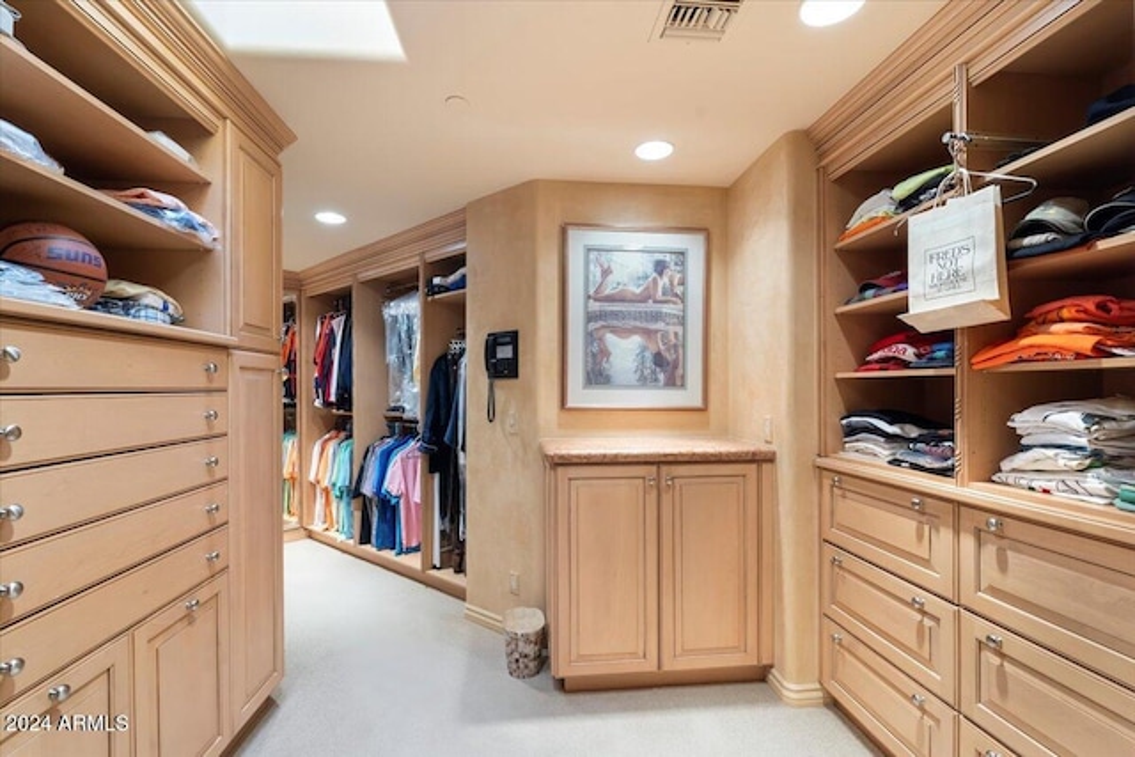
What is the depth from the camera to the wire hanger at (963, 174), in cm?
135.3
